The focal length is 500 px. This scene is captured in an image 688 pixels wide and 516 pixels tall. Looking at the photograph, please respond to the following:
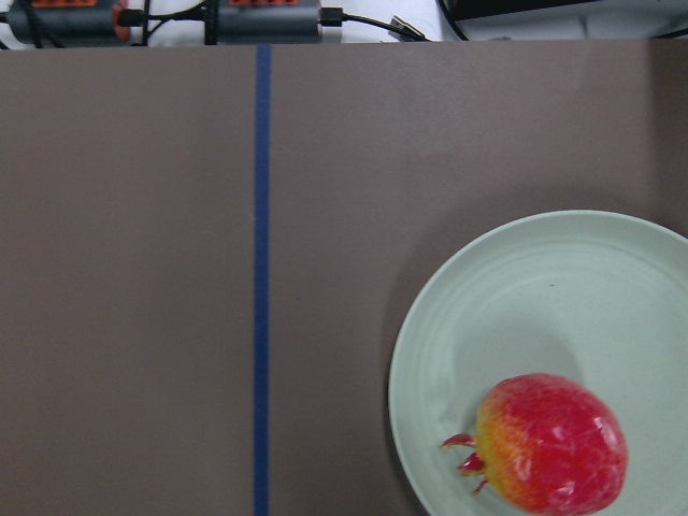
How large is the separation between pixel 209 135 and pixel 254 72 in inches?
2.31

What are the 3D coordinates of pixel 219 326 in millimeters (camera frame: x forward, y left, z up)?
(372, 93, -53)

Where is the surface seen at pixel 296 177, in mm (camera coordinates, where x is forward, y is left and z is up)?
(367, 36, 58)

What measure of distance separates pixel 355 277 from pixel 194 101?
0.183 m

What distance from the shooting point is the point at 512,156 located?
34.5 cm

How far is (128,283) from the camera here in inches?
15.12

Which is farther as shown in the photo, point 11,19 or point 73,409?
point 11,19

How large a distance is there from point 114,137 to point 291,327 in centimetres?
20.5

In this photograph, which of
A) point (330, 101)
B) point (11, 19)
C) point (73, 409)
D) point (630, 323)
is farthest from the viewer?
point (11, 19)

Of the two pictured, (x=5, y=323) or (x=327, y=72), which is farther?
(x=5, y=323)

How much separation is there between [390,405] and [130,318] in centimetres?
20.9

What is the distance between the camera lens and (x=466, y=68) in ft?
1.154

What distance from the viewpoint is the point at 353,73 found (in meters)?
0.363

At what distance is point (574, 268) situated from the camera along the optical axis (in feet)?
1.091

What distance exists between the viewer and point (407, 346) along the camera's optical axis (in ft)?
1.138

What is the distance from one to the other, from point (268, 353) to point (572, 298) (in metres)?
0.216

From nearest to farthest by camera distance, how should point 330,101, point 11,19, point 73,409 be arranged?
point 330,101, point 73,409, point 11,19

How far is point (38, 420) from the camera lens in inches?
15.48

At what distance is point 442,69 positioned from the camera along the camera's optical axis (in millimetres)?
354

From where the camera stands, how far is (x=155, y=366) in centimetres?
37.9

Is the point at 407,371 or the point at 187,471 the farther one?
the point at 187,471

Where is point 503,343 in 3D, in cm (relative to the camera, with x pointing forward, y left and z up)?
(33.7, -10.8, -5.9)

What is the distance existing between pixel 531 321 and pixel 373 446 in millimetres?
140
